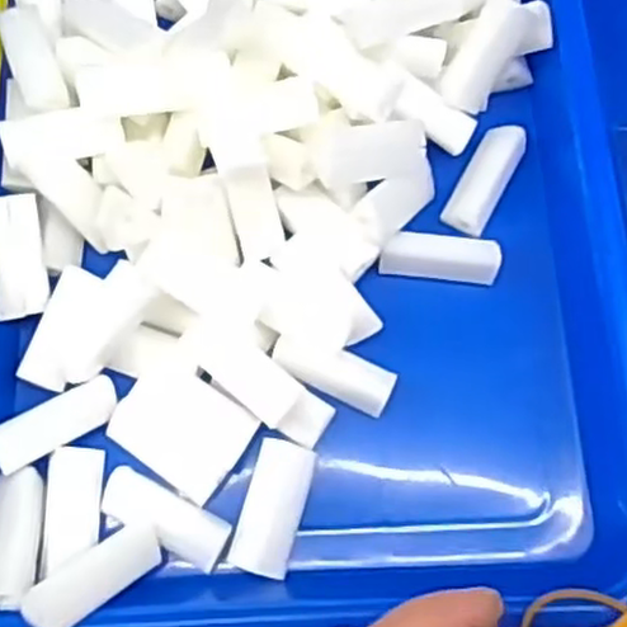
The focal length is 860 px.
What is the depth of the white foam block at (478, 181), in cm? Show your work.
Opposite edges: (514, 124), (457, 231)
Actual span ≈ 4.9 cm
Span in pixels = √((514 - 457)² + (231 - 124)²) = 121 px
Depth = focal length · actual span / span in pixels = 860 · 4.9 / 121 = 34.8 cm
